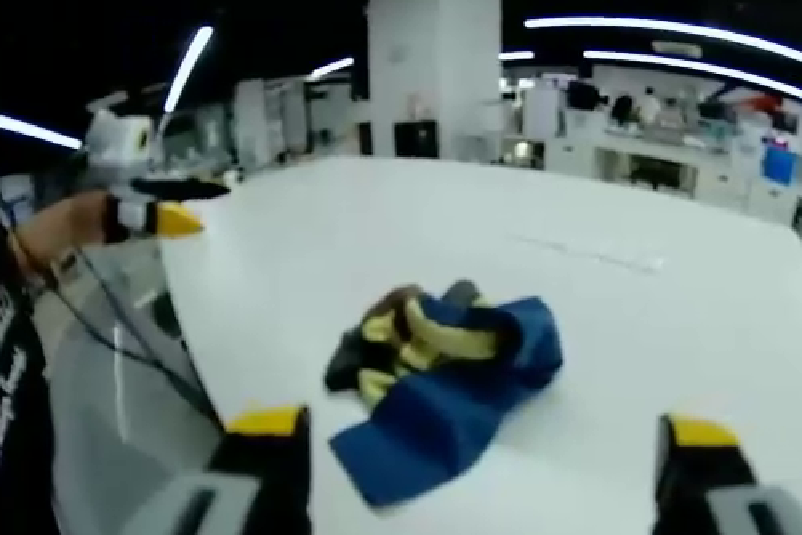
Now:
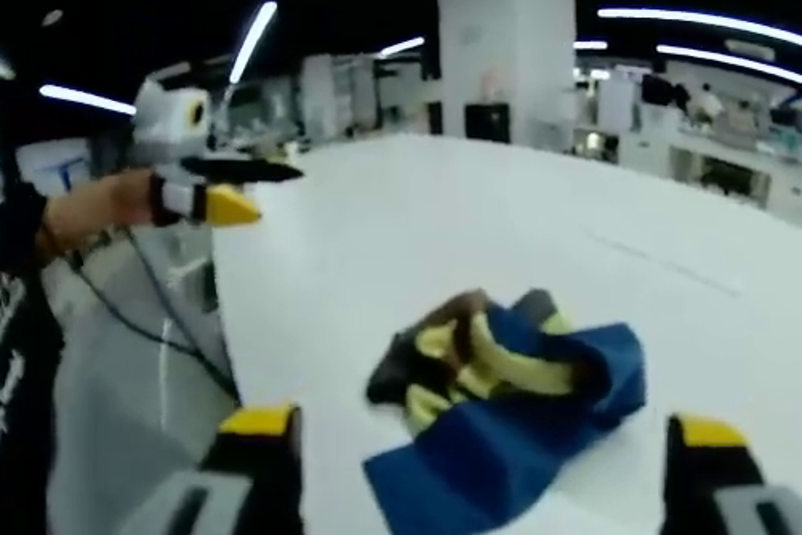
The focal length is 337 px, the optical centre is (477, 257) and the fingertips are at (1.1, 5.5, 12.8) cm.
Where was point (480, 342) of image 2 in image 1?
[416, 322]
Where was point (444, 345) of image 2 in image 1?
[386, 330]
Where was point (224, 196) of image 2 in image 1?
[173, 211]
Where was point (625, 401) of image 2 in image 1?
[543, 358]
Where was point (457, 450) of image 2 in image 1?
[407, 418]
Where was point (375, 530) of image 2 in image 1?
[347, 496]
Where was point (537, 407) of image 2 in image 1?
[470, 372]
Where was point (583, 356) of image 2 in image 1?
[502, 323]
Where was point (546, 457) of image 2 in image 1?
[485, 415]
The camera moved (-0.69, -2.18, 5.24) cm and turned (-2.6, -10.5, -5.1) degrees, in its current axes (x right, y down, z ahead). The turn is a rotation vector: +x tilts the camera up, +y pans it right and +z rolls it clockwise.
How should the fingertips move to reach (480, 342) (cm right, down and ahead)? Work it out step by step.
Same point in image 1: (416, 322)
Lens distortion: small
Corrected for the turn = (416, 322) rotated by (2.6, 10.5, 5.1) degrees = (474, 302)
Shift in y = 302 - 342 = -40 px
Pixels from centre = 302 - 257 = 45 px
Depth = (focal length * move down - pixels from centre * move ahead) / shift = (337 * (-2.18) - 45 * 5.24) / (-40) = (-734.66 - 235.8) / (-40) = -970.46 / (-40) = 24.3 cm
Right of the camera ≈ 0.3 cm
Down from the camera ≈ 6.3 cm
From the fingertips = (right, down, depth) - fingertips = (0.3, 6.3, 24.3) - (1.1, 5.5, 12.8) = (-0.8, 0.8, 11.5) cm
Between the fingers? no
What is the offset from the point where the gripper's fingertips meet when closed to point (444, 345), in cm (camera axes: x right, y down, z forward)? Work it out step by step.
Same point in image 1: (386, 330)
Lens distortion: small
Corrected for the turn = (386, 330) rotated by (2.6, 10.5, 5.1) degrees = (445, 307)
Shift in y = 307 - 345 = -38 px
Pixels from centre = 307 - 257 = 50 px
Depth = (focal length * move down - pixels from centre * move ahead) / shift = (337 * (-2.18) - 50 * 5.24) / (-38) = (-734.66 - 262) / (-38) = -996.66 / (-38) = 26.2 cm
Right of the camera ≈ -2.6 cm
Down from the camera ≈ 7.0 cm
From the fingertips = (right, down, depth) - fingertips = (-2.6, 7.0, 26.2) - (1.1, 5.5, 12.8) = (-3.7, 1.5, 13.4) cm
Between the fingers? no
